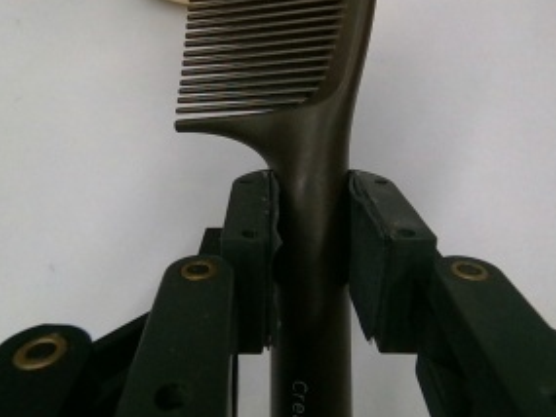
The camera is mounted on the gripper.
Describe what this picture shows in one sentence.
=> A dark comb stands between the two black jaws of a gripper, with its teeth pointing left, against a plain pale background.
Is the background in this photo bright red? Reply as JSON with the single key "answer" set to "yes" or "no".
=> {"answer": "no"}
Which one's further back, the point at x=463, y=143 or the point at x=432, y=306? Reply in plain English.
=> Comparing how far the point at x=463, y=143 and the point at x=432, y=306 are from the camera, the farther is the point at x=463, y=143.
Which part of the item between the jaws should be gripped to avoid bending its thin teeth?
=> The handle
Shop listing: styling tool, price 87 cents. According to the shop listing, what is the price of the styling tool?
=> 87 cents
